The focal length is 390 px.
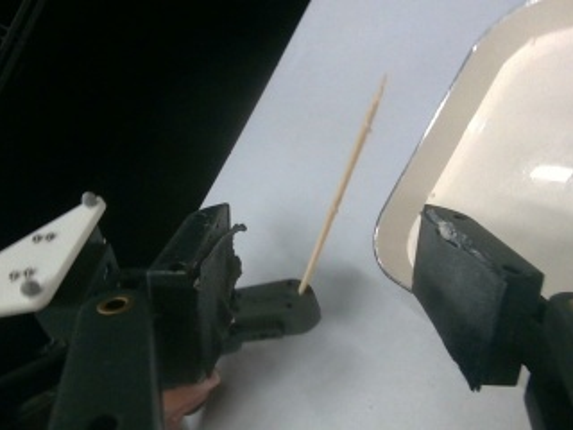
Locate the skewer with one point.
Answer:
(342, 189)

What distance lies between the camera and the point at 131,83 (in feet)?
3.07

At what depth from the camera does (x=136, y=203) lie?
1.02m

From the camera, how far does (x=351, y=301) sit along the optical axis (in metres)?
0.22

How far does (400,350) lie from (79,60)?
97.8 centimetres

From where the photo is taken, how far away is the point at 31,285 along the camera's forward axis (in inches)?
5.97

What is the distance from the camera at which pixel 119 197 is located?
1.00 metres

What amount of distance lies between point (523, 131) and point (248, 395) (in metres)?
0.23

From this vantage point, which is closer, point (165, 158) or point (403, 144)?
point (403, 144)

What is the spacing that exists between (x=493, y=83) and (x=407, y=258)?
0.10 metres

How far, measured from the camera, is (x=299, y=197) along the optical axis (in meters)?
0.31

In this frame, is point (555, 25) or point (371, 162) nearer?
point (555, 25)

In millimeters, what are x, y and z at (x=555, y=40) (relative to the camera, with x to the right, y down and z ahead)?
(128, -83, 183)

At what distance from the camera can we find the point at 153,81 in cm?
94.8

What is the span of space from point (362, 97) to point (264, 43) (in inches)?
31.21

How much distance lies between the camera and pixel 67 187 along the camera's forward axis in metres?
0.96

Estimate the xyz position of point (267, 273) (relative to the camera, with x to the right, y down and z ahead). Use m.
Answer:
(-0.015, 0.045, 0.305)

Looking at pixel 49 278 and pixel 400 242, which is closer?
pixel 49 278
